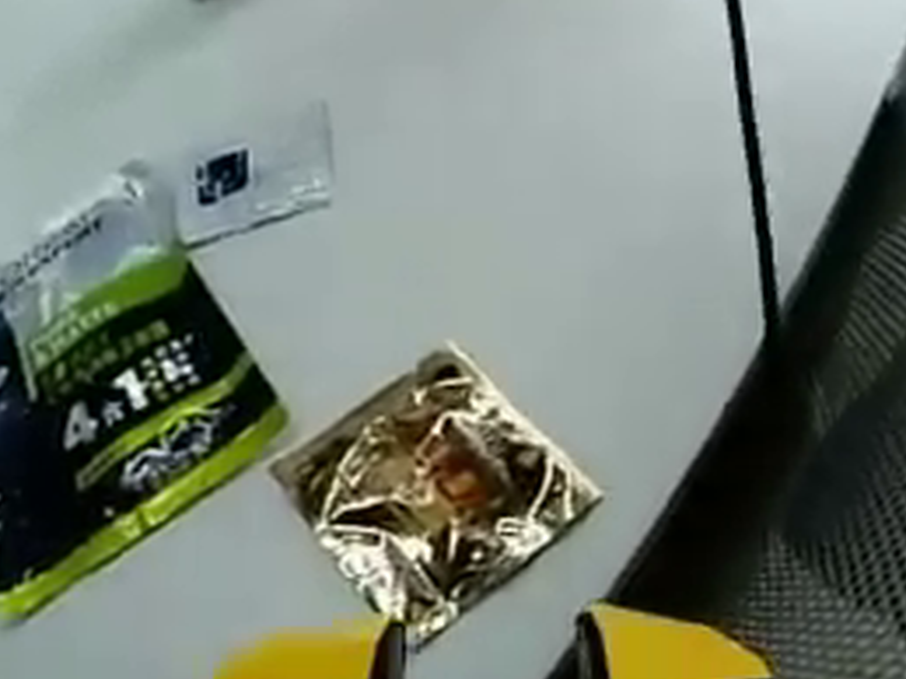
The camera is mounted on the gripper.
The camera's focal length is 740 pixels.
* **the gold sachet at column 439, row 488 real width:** 60 millimetres
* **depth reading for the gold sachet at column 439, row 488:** 182 millimetres
